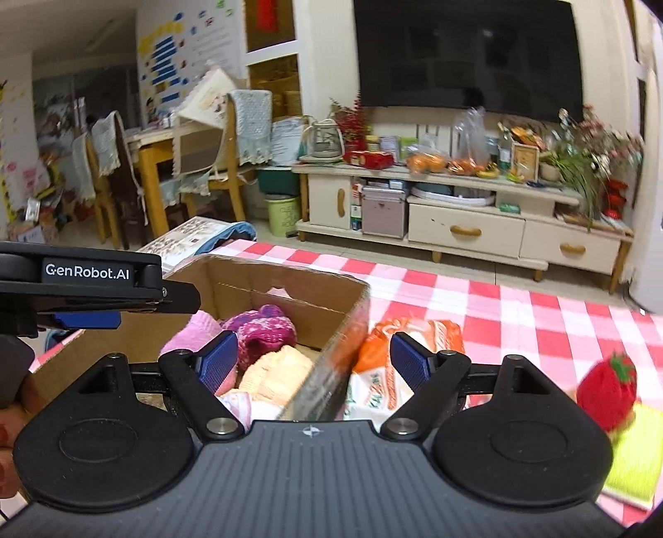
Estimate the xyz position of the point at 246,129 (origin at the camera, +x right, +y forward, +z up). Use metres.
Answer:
(-0.337, 1.420, 0.657)

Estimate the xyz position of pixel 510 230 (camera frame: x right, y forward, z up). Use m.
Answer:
(0.790, 1.056, 0.120)

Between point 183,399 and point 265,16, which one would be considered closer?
point 183,399

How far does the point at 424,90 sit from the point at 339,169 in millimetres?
566

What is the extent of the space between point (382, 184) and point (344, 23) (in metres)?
0.926

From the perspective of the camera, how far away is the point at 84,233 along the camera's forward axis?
2.183 meters

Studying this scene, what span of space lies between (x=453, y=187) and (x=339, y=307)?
1.135 metres

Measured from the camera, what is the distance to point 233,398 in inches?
7.15

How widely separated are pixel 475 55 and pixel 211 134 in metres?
1.358

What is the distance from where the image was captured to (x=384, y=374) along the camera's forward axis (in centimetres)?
20.1

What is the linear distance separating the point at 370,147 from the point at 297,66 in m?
0.684

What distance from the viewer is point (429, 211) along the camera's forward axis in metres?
1.204

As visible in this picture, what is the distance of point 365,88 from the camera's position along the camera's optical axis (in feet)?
4.385

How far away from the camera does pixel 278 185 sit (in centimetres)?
161.1

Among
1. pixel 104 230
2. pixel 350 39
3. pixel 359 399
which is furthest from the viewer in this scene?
pixel 104 230

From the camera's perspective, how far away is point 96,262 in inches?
3.21

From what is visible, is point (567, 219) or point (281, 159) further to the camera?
point (281, 159)

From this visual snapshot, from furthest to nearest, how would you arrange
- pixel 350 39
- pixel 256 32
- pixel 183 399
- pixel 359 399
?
1. pixel 256 32
2. pixel 350 39
3. pixel 359 399
4. pixel 183 399

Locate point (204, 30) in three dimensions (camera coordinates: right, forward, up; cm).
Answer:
(-79.1, 166.3, 166.8)

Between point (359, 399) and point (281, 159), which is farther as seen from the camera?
point (281, 159)

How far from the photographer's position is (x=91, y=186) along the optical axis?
60.66 inches

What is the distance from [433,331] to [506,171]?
1185 millimetres

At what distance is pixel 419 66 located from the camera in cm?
116.1
